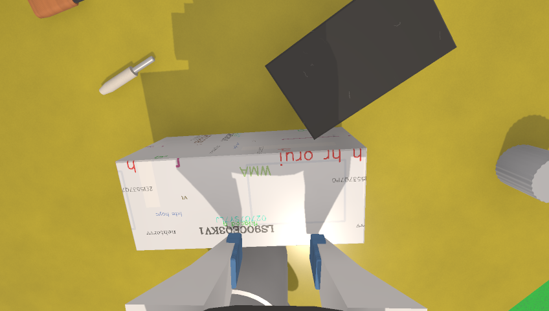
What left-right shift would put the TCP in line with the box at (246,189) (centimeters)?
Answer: Left: 1.7 cm
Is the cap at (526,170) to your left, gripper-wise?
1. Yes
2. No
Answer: 2.
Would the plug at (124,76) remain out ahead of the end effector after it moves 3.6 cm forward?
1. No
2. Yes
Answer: 2.
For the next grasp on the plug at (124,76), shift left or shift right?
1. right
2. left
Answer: 2.
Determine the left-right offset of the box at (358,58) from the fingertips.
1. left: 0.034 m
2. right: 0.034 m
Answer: 2.
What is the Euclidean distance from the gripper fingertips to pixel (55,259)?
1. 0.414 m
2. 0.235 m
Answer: 2.
